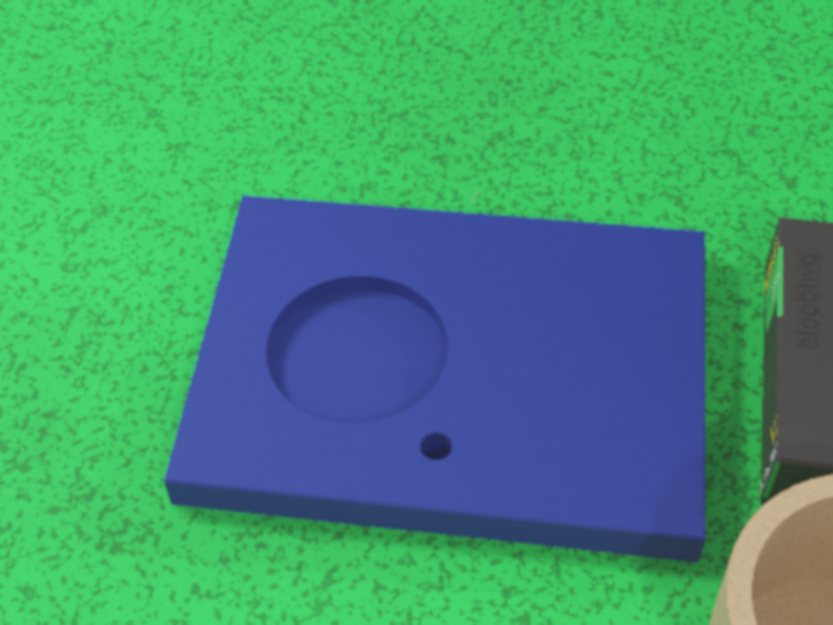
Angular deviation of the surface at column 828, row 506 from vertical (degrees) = 1 degree
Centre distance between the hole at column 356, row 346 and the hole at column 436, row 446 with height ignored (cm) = 3.4 centimetres
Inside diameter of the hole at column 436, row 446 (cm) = 0.7 centimetres
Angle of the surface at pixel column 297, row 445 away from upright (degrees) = 90 degrees
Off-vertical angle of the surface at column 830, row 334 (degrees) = 90 degrees
